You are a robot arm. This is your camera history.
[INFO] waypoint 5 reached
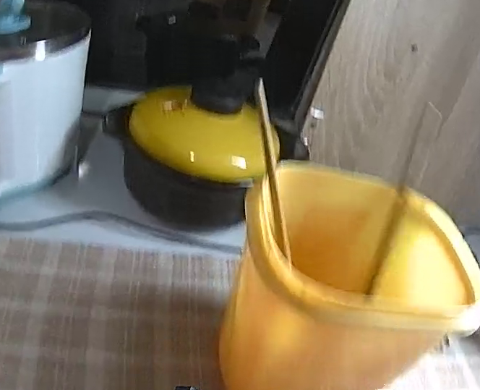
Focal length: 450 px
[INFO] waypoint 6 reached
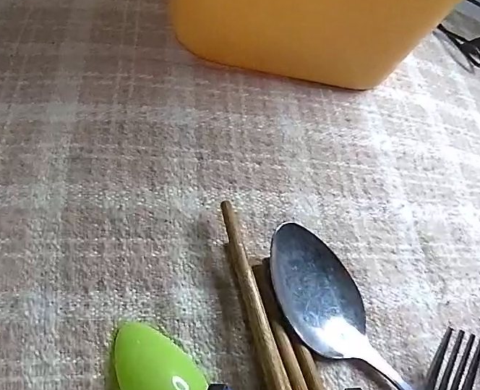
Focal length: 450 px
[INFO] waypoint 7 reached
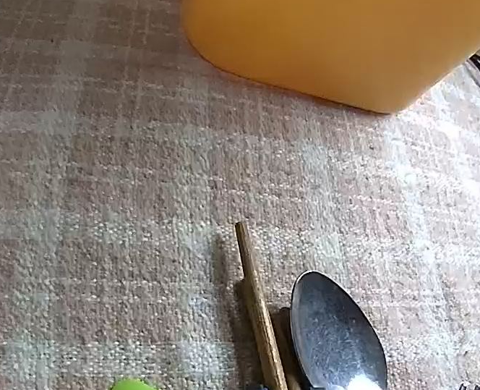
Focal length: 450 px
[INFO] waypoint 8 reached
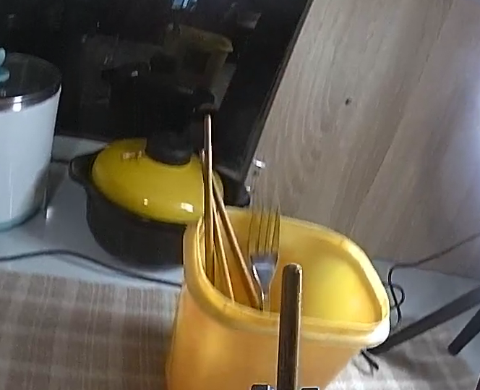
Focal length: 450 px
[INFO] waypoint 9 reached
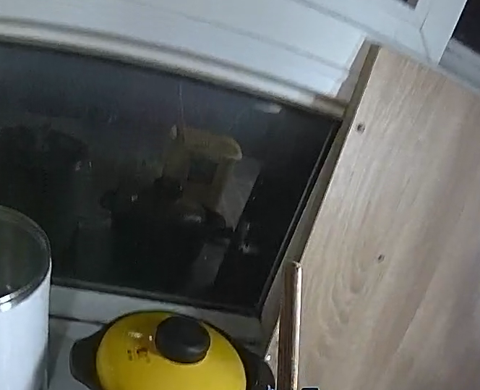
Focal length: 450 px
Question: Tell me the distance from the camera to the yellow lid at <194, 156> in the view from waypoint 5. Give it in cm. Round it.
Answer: roughly 37 centimetres

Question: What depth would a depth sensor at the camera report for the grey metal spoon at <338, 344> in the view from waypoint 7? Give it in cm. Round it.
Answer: roughly 13 centimetres

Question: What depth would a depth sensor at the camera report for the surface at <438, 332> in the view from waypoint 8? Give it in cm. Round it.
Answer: roughly 53 centimetres

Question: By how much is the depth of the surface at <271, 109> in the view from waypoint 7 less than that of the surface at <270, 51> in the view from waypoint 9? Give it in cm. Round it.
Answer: 21 centimetres

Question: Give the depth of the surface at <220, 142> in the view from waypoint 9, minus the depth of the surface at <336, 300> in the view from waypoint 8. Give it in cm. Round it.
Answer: 15 centimetres

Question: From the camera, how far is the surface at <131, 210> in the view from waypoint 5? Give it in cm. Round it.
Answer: roughly 42 centimetres

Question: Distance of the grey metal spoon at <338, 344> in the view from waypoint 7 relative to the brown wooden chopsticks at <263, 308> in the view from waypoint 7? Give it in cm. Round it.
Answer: roughly 3 centimetres

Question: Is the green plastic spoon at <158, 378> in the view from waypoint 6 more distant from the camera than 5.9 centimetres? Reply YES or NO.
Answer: YES

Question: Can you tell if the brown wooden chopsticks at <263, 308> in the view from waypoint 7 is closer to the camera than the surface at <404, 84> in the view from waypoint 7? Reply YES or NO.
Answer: YES

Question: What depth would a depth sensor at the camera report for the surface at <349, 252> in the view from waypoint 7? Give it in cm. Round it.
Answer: roughly 16 centimetres

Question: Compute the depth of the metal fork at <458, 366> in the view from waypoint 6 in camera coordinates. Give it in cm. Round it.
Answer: roughly 15 centimetres

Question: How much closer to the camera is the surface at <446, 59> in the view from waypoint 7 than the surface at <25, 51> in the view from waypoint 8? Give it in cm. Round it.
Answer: 36 centimetres

